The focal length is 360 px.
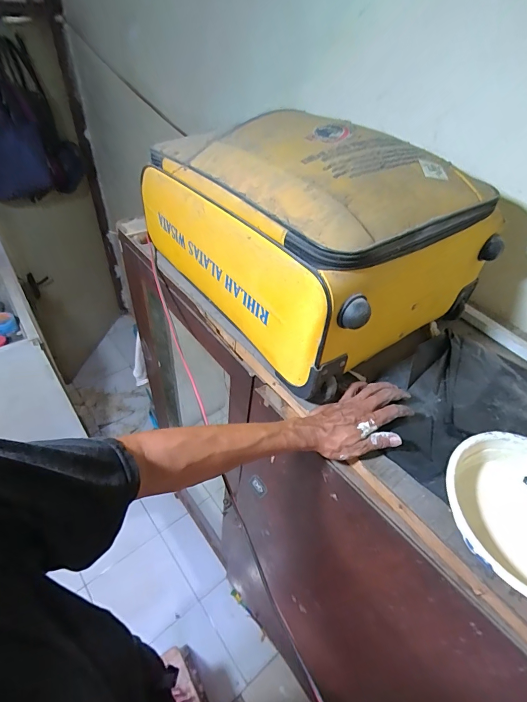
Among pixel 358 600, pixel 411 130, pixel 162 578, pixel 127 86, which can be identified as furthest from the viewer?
pixel 162 578

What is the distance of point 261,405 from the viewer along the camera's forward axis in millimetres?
612

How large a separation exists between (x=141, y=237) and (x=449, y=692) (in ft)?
3.320

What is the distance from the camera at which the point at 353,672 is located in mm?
874

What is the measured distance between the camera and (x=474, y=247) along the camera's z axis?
1.879 feet

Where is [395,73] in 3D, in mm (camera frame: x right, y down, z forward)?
(297, -625, 818)

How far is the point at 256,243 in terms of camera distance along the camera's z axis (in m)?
0.503

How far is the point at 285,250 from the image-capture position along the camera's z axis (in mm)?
460

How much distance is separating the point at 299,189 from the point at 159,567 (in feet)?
6.099

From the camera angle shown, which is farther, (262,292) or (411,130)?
(411,130)

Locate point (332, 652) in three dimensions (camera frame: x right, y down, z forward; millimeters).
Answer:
(175, 760, 917)

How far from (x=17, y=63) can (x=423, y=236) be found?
68.29 inches

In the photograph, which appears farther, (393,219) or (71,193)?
(71,193)

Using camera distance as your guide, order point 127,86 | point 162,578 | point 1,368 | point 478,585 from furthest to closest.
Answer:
point 162,578, point 127,86, point 1,368, point 478,585

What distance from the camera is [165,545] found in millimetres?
1778

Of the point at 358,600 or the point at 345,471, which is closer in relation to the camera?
the point at 345,471

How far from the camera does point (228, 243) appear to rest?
1.843 ft

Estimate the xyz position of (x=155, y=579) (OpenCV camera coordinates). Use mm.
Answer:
(-507, 1079, 1714)

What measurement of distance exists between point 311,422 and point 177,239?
42.0 cm

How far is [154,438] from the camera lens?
40.7 cm

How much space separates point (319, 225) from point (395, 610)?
0.595m

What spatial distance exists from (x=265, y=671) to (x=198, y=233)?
1.735 metres

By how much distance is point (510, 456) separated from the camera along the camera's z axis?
0.489 metres
